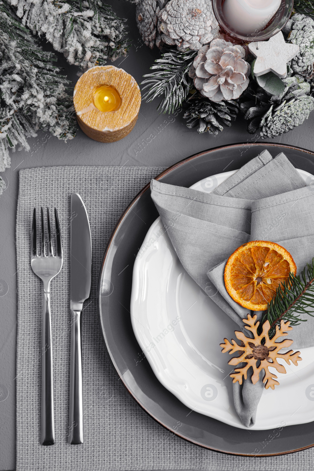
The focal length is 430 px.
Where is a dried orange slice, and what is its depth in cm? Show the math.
Location: (257, 273)
Opposite edges: (233, 298), (282, 246)
Apparent size = sqrt((282 - 233)^2 + (298 - 246)^2) = 71 px
Actual size ≈ 5.9 cm
Depth = focal length * actual size / apparent size = 430 * 5.9 / 71 = 35.7 cm
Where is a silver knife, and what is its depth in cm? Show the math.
Location: (77, 308)
Opposite edges: (75, 444), (79, 195)
Apparent size = sqrt((79 - 75)^2 + (444 - 195)^2) = 249 px
Actual size ≈ 23.3 cm
Depth = focal length * actual size / apparent size = 430 * 23.3 / 249 = 40.2 cm
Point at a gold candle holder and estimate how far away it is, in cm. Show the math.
Location: (107, 103)
Opposite edges: (105, 65), (109, 141)
Apparent size = sqrt((109 - 105)^2 + (141 - 65)^2) = 76 px
Actual size ≈ 6.7 cm
Depth = focal length * actual size / apparent size = 430 * 6.7 / 76 = 37.9 cm
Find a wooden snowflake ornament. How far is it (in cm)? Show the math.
Location: (260, 352)
Opposite edges: (228, 361), (292, 342)
Apparent size = sqrt((292 - 228)^2 + (361 - 342)^2) = 67 px
Actual size ≈ 5.5 cm
Depth = focal length * actual size / apparent size = 430 * 5.5 / 67 = 35.3 cm
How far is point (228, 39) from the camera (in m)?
0.370
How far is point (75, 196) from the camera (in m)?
0.412
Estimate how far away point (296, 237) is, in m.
0.364
